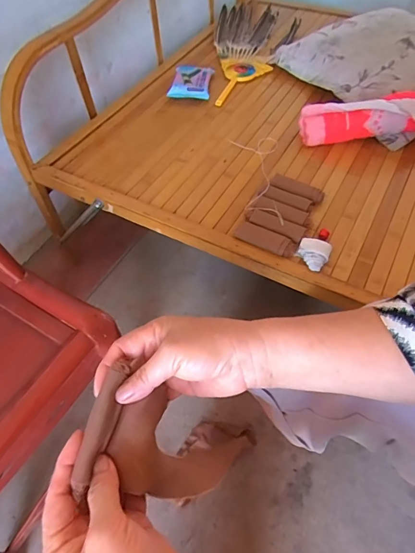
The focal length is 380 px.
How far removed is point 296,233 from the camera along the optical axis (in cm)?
61.9

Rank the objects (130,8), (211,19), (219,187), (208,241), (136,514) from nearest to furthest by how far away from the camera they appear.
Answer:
1. (136,514)
2. (208,241)
3. (219,187)
4. (130,8)
5. (211,19)

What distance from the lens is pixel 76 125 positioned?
87.9cm

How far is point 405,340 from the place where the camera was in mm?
290

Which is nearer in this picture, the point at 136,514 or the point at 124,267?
the point at 136,514

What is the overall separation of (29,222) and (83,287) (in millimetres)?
204

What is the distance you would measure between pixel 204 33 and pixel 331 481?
1.098m

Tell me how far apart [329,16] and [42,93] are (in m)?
0.817

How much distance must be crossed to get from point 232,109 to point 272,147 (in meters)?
0.154

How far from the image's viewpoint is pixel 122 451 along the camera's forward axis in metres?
0.280

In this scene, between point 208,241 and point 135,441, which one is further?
point 208,241

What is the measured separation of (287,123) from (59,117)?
50.5 centimetres

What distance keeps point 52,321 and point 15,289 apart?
0.088 meters

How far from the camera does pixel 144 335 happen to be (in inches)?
12.43

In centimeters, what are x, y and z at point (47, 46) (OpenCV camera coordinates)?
(-28.2, -40.6, 67.5)

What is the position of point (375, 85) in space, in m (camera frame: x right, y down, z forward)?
(0.346, -0.393, 0.785)

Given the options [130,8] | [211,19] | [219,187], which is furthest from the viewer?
[211,19]

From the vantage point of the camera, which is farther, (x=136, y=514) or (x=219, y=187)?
(x=219, y=187)

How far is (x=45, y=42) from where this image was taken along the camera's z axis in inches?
26.17

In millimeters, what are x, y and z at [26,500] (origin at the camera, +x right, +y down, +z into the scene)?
(-329, 408, 694)

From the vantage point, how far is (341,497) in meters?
0.680

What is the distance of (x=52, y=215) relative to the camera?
0.846 meters

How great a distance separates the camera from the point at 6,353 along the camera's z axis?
548mm
